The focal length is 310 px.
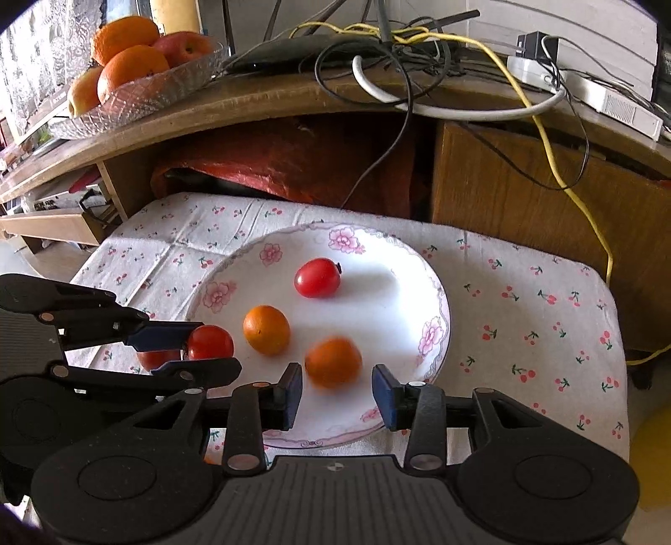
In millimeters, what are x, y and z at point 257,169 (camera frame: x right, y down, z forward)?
(-90, -144, 327)

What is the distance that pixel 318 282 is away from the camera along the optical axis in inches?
9.02

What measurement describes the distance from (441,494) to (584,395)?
20.6cm

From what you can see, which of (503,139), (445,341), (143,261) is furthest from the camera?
(143,261)

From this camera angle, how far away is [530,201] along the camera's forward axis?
23.1 centimetres

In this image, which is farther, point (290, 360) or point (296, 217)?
point (296, 217)

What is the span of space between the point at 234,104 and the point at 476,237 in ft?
0.806

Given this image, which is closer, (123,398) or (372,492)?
(372,492)

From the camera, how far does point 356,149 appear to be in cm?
37.4

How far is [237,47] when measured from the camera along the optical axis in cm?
37.7

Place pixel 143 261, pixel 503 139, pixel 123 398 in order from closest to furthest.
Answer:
pixel 123 398 → pixel 503 139 → pixel 143 261

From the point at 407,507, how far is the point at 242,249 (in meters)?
0.239

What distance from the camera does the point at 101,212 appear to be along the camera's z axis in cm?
33.8

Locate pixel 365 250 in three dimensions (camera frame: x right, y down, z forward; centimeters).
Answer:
(2.4, -3.7, 25.5)

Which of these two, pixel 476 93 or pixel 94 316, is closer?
pixel 94 316

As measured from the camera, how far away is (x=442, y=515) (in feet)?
0.125

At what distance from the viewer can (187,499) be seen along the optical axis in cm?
4.0

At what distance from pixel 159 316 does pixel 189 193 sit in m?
0.212

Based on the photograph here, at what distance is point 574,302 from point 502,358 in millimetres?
96

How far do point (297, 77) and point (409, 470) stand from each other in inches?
12.41

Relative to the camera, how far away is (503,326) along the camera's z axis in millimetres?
213

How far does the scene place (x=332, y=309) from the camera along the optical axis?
0.773 feet

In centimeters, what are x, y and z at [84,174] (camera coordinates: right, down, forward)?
(-43.3, -20.8, 37.1)
